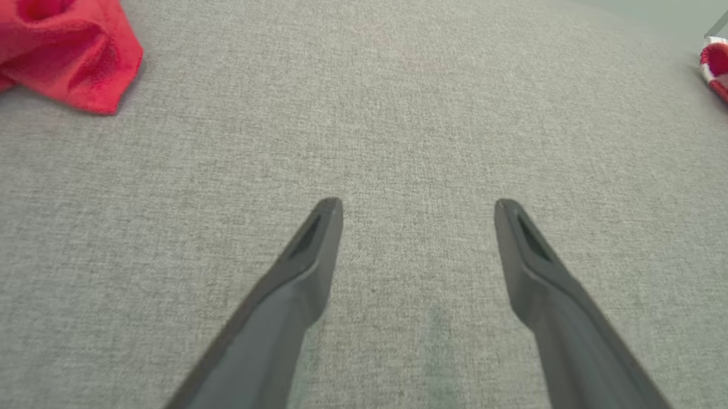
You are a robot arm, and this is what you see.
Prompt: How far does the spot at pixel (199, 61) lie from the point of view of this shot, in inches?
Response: Roughly 7.2in from the viewpoint.

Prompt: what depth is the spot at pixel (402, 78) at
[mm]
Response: Looks like 201mm.

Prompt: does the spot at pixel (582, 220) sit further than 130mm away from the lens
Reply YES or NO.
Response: YES

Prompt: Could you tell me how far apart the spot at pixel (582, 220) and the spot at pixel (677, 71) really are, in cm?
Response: Approximately 23.1cm.

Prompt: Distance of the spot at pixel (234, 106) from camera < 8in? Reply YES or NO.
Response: YES

